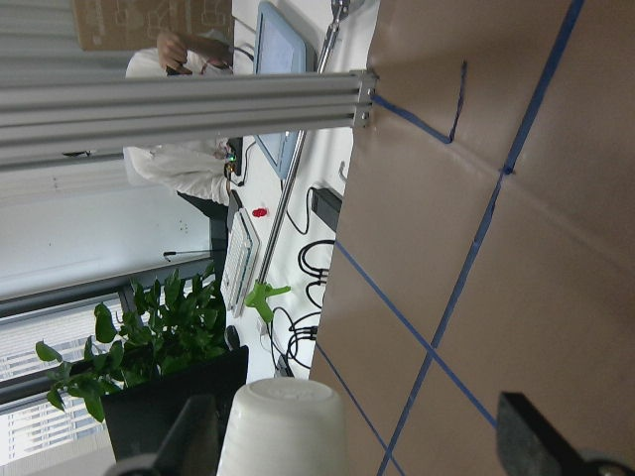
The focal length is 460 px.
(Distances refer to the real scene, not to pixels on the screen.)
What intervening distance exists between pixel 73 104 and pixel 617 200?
45.3 centimetres

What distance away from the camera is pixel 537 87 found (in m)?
0.38

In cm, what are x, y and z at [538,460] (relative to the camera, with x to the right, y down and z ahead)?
(5.6, 5.7, 11.7)

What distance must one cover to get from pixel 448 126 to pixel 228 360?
75.0cm

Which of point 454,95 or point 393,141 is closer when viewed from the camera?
point 454,95

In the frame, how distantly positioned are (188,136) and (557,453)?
444 mm

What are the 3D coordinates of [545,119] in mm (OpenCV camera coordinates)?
(186, -98, 380)

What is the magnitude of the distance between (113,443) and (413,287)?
2.676ft

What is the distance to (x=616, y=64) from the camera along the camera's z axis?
324mm

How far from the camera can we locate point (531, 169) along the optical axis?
40.0 centimetres

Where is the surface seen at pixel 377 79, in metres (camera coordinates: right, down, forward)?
(0.069, -0.189, 0.551)

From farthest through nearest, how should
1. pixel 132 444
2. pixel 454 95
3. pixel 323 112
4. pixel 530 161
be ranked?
pixel 132 444 → pixel 323 112 → pixel 454 95 → pixel 530 161

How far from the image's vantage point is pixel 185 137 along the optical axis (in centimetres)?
47.6

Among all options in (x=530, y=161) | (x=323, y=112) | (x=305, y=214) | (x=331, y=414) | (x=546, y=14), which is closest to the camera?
(x=331, y=414)

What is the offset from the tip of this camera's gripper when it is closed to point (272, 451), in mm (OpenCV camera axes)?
(-32, 33, 36)

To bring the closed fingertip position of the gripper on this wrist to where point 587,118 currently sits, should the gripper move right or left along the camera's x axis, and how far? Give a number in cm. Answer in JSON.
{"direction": "right", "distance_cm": 19.2}

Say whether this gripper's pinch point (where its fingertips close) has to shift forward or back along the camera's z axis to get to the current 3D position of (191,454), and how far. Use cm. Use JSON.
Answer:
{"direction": "back", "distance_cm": 4.2}

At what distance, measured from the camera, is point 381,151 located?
577 millimetres

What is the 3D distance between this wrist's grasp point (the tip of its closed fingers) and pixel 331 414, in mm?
58

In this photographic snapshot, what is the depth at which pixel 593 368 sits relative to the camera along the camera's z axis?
383 mm

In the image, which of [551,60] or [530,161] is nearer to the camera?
[551,60]

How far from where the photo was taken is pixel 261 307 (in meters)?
1.09

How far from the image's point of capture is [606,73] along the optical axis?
13.04 inches

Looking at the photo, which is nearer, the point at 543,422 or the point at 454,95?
the point at 543,422

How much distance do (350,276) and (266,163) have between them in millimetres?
498

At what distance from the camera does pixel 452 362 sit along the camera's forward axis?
537 millimetres

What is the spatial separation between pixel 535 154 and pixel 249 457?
1.098ft
